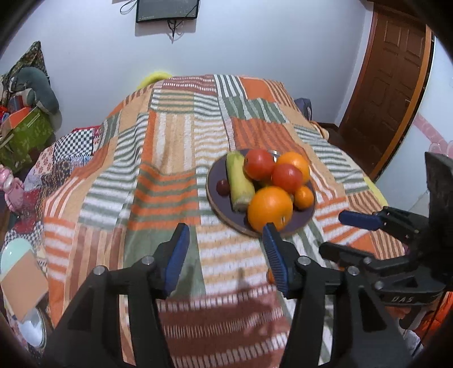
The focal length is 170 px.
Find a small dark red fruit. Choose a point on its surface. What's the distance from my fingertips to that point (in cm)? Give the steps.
Where the fingertips would meet: pixel (226, 228), depth ≈ 13.1 cm
Small dark red fruit: pixel (223, 187), depth ≈ 27.1 cm
Forward = object depth − fingertip depth = 27.1 − 13.1 = 14.0 cm
Right of the fingertips ≈ -0.6 cm
Down from the fingertips ≈ -2.8 cm
Distance = √(forward² + right² + down²) = √(14.0² + (-0.6)² + (-2.8)²) = 14.3 cm
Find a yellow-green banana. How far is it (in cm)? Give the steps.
Location: (239, 181)
Opposite edges: (228, 183), (249, 180)
Apparent span = √((249 − 228)² + (183 − 180)²) = 21 px
Real span ≈ 3.3 cm
Distance = focal length × real span / apparent span = 170 × 3.3 / 21 = 26.7 cm
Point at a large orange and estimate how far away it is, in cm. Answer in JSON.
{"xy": [269, 209], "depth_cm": 20.9}
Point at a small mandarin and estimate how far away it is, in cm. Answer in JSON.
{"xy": [303, 197], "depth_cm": 26.1}
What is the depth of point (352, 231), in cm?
24.5
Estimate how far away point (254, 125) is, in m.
0.43
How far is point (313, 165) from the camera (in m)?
0.37
